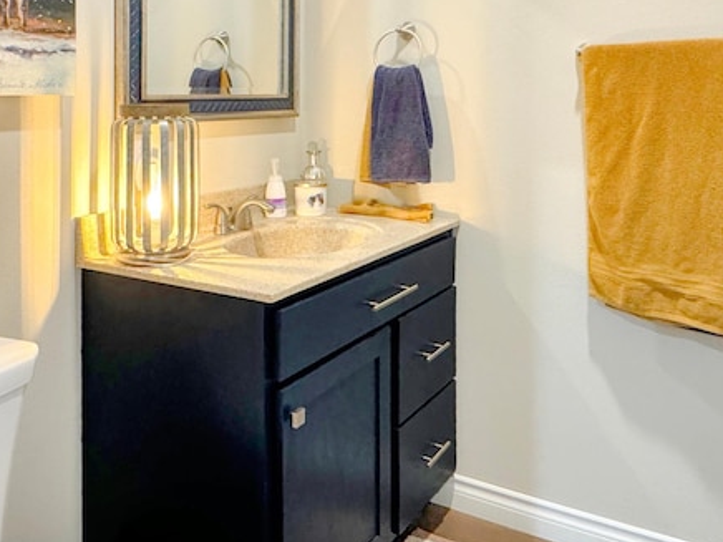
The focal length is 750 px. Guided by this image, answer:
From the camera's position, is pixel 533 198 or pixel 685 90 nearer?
pixel 685 90

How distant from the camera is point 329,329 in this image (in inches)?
59.9

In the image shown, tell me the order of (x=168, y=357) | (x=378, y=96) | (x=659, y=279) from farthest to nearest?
(x=378, y=96)
(x=659, y=279)
(x=168, y=357)

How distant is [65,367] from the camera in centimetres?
156

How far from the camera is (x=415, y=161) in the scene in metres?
2.05

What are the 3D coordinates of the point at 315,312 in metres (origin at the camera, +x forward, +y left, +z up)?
(1.47, 0.09, -0.08)

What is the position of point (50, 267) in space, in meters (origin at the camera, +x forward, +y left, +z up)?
(1.51, 0.63, 0.01)

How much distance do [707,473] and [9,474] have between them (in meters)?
1.56

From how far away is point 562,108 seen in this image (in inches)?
74.9

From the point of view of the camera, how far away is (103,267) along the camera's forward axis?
1521 mm

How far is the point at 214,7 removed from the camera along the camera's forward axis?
190cm

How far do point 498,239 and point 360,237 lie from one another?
389 mm

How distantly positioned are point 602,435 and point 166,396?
1.14 metres

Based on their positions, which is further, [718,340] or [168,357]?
[718,340]

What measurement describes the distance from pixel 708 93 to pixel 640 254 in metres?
0.39

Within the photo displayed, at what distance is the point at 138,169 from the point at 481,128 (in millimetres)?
944

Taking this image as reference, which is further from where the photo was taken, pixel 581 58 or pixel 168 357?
pixel 581 58

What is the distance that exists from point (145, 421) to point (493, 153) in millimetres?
1127

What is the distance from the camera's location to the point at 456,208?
6.90ft

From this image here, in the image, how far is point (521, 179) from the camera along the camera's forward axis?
1.99 metres

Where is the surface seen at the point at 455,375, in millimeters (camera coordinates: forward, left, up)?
(2167, -269, -300)

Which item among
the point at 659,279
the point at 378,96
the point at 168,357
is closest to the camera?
the point at 168,357

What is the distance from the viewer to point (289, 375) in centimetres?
140
